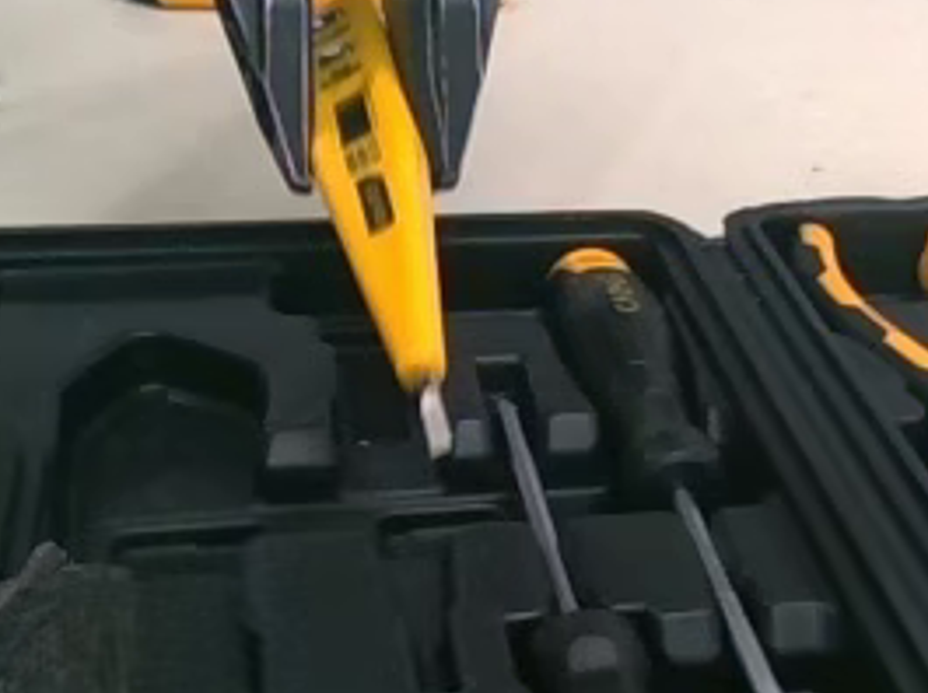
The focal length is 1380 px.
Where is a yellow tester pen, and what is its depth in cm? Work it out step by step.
Position in the image: (372, 169)
Edge pixels: (320, 14), (440, 384)
Apparent span = √((440 − 320)² + (384 − 14)²) = 389 px
Actual span ≈ 7.2 cm
Depth = focal length × actual span ÷ apparent span = 1380 × 7.2 ÷ 389 = 25.5 cm
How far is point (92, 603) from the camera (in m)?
0.094
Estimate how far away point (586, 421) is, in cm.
27.5
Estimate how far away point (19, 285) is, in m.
0.299
